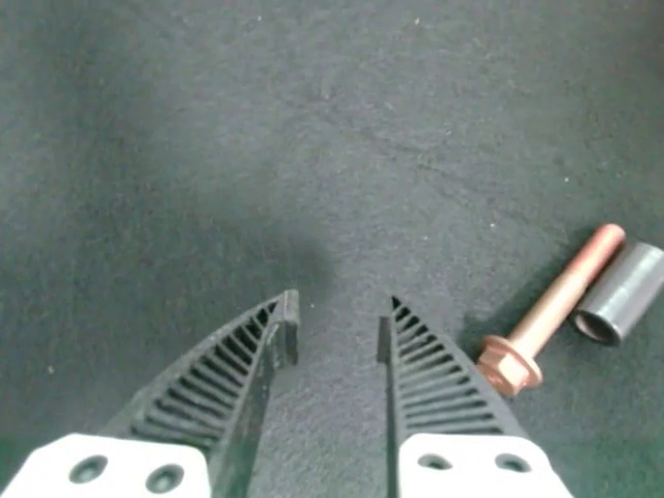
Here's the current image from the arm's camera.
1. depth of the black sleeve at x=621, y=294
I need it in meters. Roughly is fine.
0.15 m
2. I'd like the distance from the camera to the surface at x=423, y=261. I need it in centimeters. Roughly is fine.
16 cm
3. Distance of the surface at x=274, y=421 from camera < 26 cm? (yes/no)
Yes
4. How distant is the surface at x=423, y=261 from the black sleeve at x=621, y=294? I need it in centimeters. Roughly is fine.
6 cm
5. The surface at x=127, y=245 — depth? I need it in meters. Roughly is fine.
0.15 m
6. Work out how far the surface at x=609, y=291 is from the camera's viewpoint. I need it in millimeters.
153 mm
